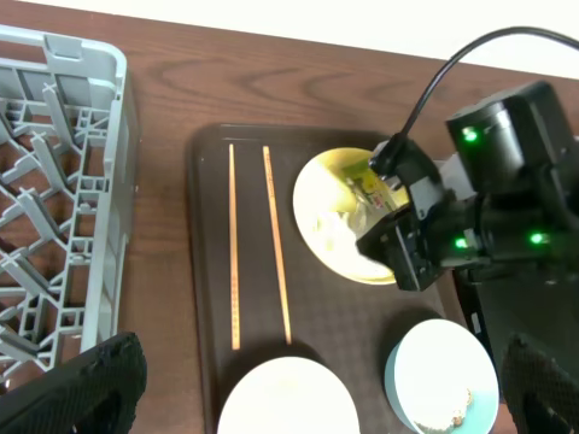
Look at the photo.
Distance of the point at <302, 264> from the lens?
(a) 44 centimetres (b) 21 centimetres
a
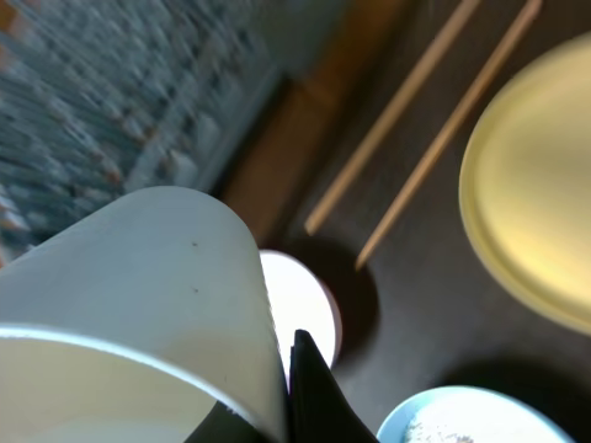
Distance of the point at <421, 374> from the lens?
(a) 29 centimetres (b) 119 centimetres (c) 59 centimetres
a
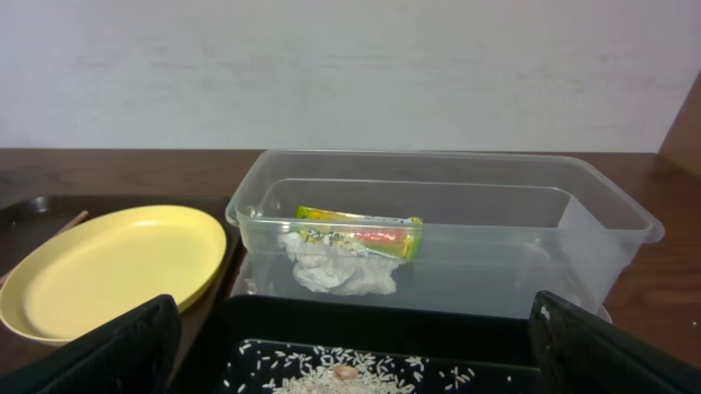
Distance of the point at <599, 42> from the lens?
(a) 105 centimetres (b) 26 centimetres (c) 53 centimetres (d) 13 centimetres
c
